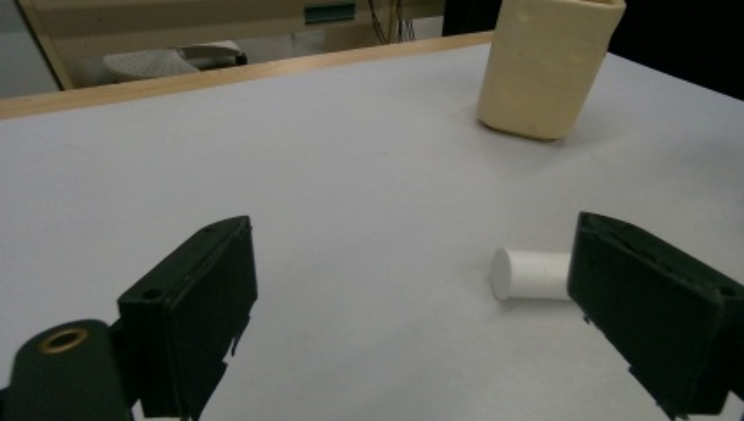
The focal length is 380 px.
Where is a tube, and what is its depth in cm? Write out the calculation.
Location: (530, 274)
Edge pixels: (530, 251), (530, 299)
Span in pixels = 299 - 251 = 48 px
Physical span ≈ 2.4 cm
Distance from the camera = focal length × physical span / span in pixels = 380 × 2.4 / 48 = 19.0 cm
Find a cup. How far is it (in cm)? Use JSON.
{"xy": [548, 65], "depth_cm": 28.5}
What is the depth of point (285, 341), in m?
0.178
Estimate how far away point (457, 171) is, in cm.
28.9
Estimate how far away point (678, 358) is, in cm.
6.6
